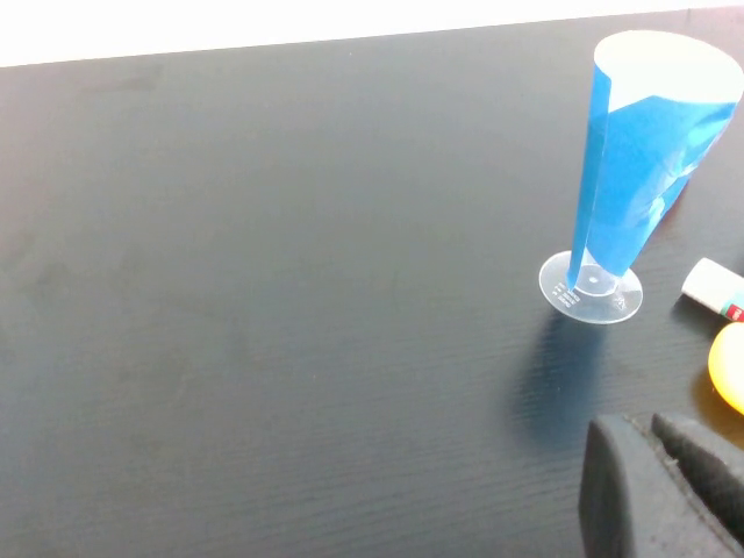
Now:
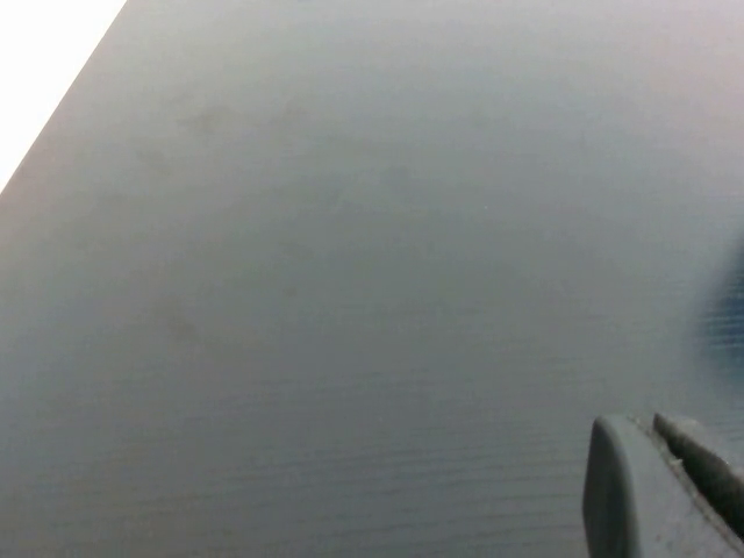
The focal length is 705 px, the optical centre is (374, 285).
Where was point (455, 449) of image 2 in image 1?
out of view
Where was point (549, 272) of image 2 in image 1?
[363, 464]
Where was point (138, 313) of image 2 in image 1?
out of view
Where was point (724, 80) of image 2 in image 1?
[508, 216]
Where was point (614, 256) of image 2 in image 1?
[415, 440]
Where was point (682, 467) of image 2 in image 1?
on the gripper
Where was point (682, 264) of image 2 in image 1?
[467, 445]
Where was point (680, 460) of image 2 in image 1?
on the gripper
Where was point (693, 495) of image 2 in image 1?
on the gripper
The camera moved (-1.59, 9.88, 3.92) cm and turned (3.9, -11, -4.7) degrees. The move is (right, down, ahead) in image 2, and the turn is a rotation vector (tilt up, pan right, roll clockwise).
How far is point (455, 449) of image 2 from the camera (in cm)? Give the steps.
Match in image 1: out of view, so can't triangulate
Depth ≈ 18.9 cm
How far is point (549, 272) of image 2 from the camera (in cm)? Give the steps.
Match in image 1: (363, 464)
Lens distortion: small
Without the rotation = (363, 464) rotated by (-3.9, 11, 4.7) degrees = (483, 523)
Shift in y = 523 - 272 = 251 px
Pixels from centre = 523 - 285 = 238 px
Depth = (focal length * move down - pixels from centre * move ahead) / shift = (705 * 9.88 - 238 * 3.92) / 251 = (6965.4 - 932.96) / 251 = 6032.44 / 251 = 24.0 cm
